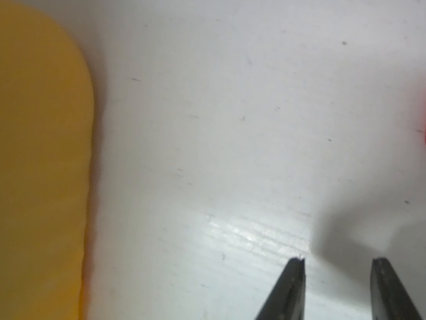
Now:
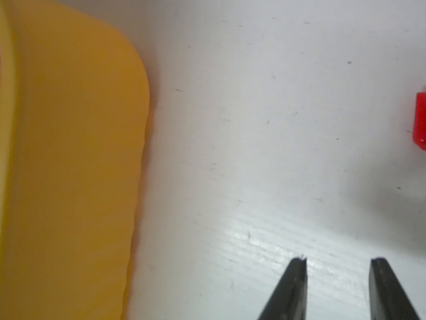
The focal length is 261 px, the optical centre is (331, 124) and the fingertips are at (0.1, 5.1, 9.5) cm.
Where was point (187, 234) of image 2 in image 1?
[150, 253]
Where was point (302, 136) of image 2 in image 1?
[285, 136]
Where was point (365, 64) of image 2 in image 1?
[365, 45]
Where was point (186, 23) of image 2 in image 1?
out of view
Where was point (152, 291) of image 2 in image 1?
[112, 319]
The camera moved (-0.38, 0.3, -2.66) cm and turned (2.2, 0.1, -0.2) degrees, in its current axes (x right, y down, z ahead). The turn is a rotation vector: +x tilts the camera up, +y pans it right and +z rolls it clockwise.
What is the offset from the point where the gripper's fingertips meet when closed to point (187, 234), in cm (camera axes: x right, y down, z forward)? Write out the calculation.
Match in image 1: (150, 253)
Lens distortion: small
Without the rotation = (150, 253) rotated by (-2.2, -0.1, 0.2) degrees = (145, 265)
Disparity in x = 145 - 187 = -42 px
Pixels from centre = 145 - 331 = -186 px
Depth = (focal length * move right - pixels from centre * move ahead) / disparity = (261 * (-0.38) - (-186) * (-2.66)) / (-42) = (-99.18 - 494.76) / (-42) = -593.94 / (-42) = 14.1 cm
Right of the camera ~ -7.9 cm
Down from the camera ~ 5.5 cm
From the fingertips = (right, down, depth) - fingertips = (-7.9, 5.5, 14.1) - (0.1, 5.1, 9.5) = (-8.0, 0.4, 4.6) cm
Is that point where the fingertips would close? no
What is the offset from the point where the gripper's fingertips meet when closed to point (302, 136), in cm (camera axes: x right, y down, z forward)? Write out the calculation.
Match in image 1: (285, 136)
Lens distortion: small
Without the rotation = (285, 136) rotated by (-2.2, -0.1, 0.2) degrees = (284, 146)
Disparity in x = 284 - 302 = -18 px
Pixels from centre = 284 - 331 = -47 px
Depth = (focal length * move right - pixels from centre * move ahead) / disparity = (261 * (-0.38) - (-47) * (-2.66)) / (-18) = (-99.18 - 125.02) / (-18) = -224.2 / (-18) = 12.5 cm
Right of the camera = (x - centre x) * depth / focal length = (302 - 331) * 12.5 / 261 = -1.4 cm
Down from the camera = (y - centre y) * depth / focal length = (136 - 124) * 12.5 / 261 = 0.6 cm
From the fingertips = (right, down, depth) - fingertips = (-1.4, 0.6, 12.5) - (0.1, 5.1, 9.5) = (-1.5, -4.5, 3.0) cm
Is that point where the fingertips would close? no
